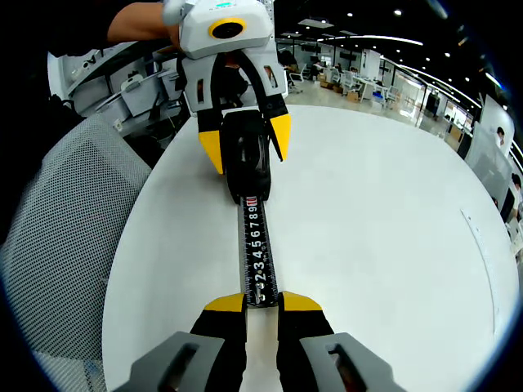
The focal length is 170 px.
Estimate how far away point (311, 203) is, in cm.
18.6
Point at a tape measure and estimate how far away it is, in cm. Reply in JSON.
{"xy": [260, 287], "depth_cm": 11.6}
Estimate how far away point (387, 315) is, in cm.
10.0
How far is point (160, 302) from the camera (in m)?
0.117
